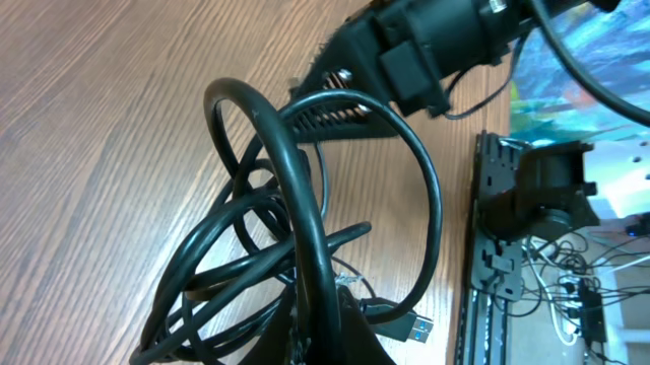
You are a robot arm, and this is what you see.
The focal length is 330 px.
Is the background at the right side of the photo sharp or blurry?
slightly blurry
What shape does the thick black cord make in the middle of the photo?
curved loops
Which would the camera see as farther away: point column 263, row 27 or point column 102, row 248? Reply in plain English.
Point column 263, row 27, it's more distant.
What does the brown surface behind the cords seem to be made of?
It seems to be made of wood or a wood-look laminate.
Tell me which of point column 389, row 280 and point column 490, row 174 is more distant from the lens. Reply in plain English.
It would be point column 490, row 174.
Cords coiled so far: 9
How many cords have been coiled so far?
9 cords
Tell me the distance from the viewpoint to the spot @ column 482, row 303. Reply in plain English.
40.4 cm, roughly.
